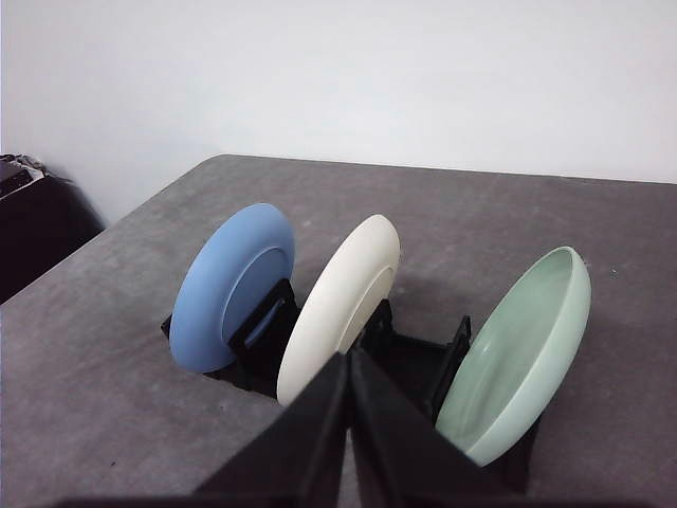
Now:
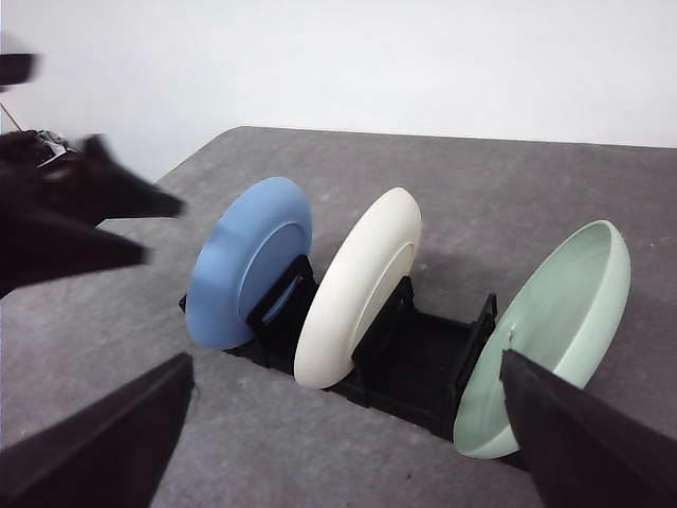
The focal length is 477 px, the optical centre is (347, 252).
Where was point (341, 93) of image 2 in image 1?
[322, 125]
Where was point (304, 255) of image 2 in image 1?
[286, 279]
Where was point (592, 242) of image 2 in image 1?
[556, 267]
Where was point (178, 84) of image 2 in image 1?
[162, 112]
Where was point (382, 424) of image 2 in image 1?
hidden
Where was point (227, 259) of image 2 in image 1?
[212, 282]
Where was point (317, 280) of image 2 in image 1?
[299, 304]
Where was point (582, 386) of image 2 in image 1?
[547, 400]
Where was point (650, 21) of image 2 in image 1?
[609, 64]
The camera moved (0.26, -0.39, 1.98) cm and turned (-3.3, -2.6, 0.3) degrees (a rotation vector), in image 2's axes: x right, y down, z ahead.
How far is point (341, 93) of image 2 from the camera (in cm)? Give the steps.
Match in image 1: (322, 125)
Lens distortion: small
With the camera's turn undone = (322, 125) rotated by (3.3, 2.6, -0.3) degrees = (343, 95)
Disparity in x = 343 − 341 = 2 px, too small to triangulate
Depth ≈ 87.3 cm
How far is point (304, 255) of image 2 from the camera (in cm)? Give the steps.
Match in image 1: (286, 279)
Lens distortion: small
With the camera's turn undone = (286, 279) rotated by (3.3, 2.6, -0.3) degrees = (308, 252)
Disparity in x = 308 − 304 = 4 px, too small to triangulate
Depth ≈ 55.2 cm
